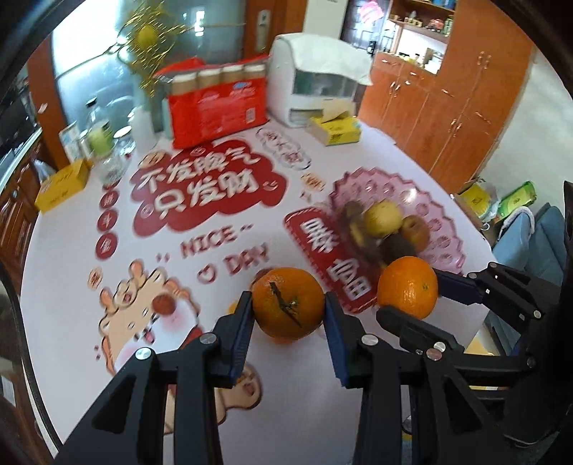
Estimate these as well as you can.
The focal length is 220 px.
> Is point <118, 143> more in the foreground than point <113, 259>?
No
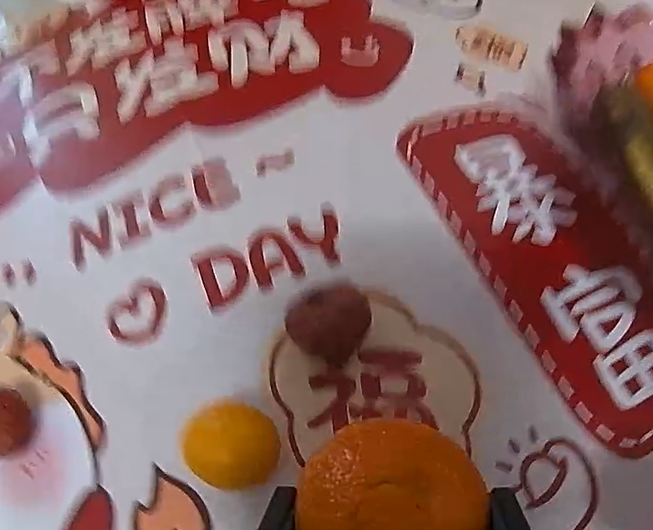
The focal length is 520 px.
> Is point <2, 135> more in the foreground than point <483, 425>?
No
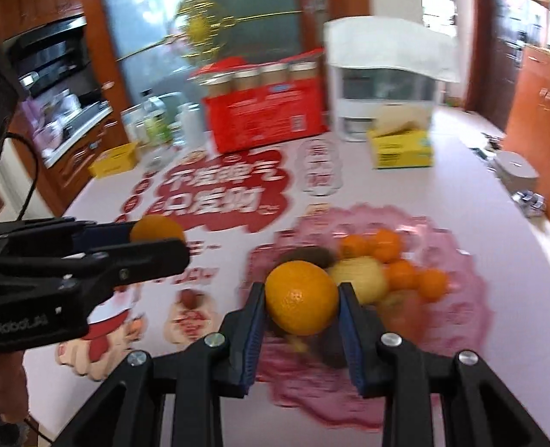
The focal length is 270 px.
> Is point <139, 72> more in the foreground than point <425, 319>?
No
